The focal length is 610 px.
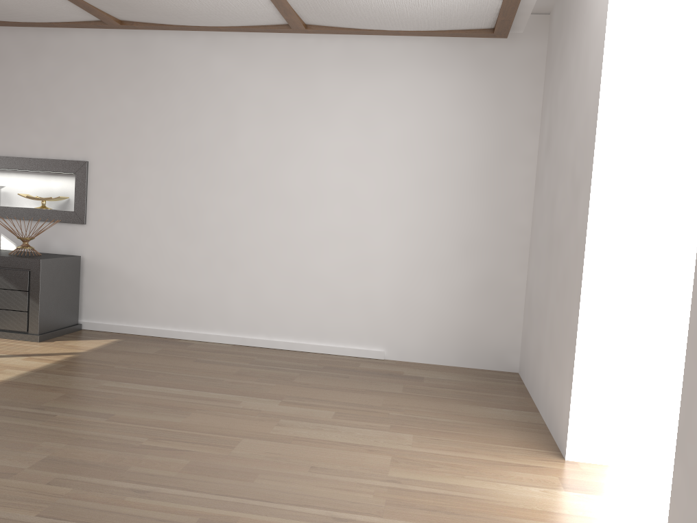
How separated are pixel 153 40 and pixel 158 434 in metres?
3.28

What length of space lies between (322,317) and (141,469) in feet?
7.87

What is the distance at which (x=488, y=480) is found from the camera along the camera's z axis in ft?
8.36

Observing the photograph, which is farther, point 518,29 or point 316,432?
point 518,29

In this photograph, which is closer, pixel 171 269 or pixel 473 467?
pixel 473 467

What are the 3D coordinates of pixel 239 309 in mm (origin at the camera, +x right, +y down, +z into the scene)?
(-858, 376, 4800)

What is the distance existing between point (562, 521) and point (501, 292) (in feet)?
7.90

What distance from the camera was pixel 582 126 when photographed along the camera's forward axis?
3008mm

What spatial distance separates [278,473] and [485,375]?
2.27 m

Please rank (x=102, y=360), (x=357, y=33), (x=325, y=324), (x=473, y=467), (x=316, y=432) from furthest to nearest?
1. (x=325, y=324)
2. (x=357, y=33)
3. (x=102, y=360)
4. (x=316, y=432)
5. (x=473, y=467)

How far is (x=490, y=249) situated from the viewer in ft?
14.7

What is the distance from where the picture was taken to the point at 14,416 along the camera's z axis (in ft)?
9.51

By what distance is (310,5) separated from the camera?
3.79 meters

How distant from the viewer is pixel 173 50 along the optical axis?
476cm

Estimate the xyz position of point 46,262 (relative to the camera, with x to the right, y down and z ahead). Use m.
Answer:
(-2.23, 0.01, 4.48)

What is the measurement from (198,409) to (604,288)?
82.6 inches

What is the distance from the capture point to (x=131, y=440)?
107 inches

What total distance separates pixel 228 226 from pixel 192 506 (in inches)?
114

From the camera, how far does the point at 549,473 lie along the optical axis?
266 cm

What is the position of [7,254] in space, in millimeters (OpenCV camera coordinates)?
(-2595, -55, 4622)

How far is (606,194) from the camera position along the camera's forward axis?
8.97ft

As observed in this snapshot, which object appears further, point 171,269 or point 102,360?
point 171,269

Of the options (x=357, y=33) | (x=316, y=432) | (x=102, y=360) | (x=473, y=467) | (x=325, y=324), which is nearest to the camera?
(x=473, y=467)
